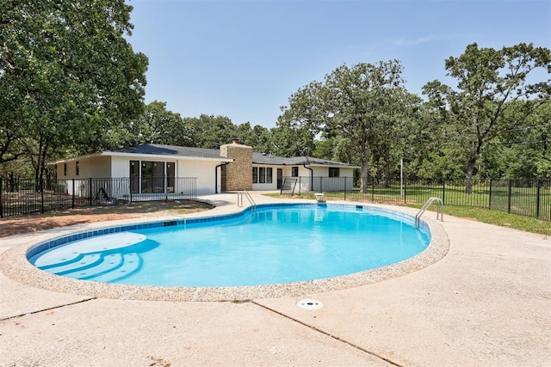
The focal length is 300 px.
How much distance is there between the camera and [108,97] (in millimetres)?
12680

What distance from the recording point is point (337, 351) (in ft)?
7.66

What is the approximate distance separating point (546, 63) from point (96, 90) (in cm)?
2675

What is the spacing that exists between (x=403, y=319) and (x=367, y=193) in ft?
66.3

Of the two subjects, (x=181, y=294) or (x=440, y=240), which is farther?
(x=440, y=240)

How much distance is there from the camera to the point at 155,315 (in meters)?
2.95

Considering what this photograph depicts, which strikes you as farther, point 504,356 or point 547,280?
point 547,280

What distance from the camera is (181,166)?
59.6 feet

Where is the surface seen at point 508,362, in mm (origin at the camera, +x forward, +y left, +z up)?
(2207, -1733, -1333)

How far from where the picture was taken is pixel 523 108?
22.9 m

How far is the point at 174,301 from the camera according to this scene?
3.34m

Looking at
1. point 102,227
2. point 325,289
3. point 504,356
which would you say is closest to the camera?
point 504,356

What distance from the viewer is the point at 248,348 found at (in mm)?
2371

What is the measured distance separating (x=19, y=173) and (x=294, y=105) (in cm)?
3423

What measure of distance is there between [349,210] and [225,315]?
1256 centimetres

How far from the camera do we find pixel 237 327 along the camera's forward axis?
271cm

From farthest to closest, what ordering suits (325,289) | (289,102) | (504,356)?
(289,102), (325,289), (504,356)

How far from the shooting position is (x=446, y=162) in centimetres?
3538

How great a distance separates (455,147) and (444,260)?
88.2 ft

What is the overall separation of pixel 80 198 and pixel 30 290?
1377cm

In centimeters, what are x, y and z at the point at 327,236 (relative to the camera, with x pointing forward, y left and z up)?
(1000, -176, -180)

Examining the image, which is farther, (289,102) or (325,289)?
(289,102)

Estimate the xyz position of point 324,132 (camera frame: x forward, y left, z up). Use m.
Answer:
(23.75, -3.90, 4.07)
